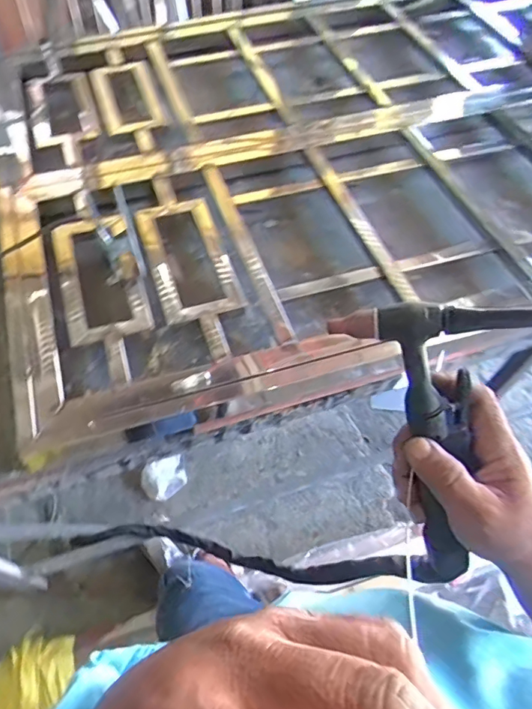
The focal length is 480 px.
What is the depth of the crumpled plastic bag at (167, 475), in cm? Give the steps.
Endpoints: (140, 485), (187, 472)
Actual size ≈ 14.0 cm
Size in pixels = sqrt((187 - 140)^2 + (485 - 472)^2) = 49 px
Depth = focal length * actual size / size in pixels = 480 * 14.0 / 49 = 137.1 cm
